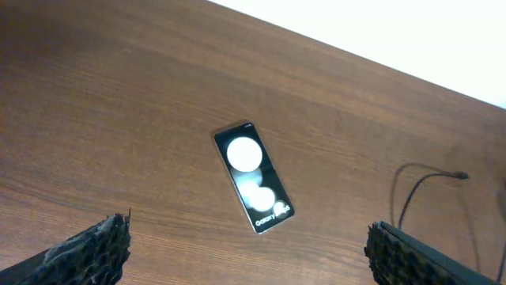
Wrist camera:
**Question:** Camera distance of the phone?
**Answer:** About 395 mm.

**Question:** Estimate the phone's real width, not how big it looks in the image.
**Answer:** About 68 mm.

**Question:** Give an estimate of the overall length of the phone.
**Answer:** About 165 mm.

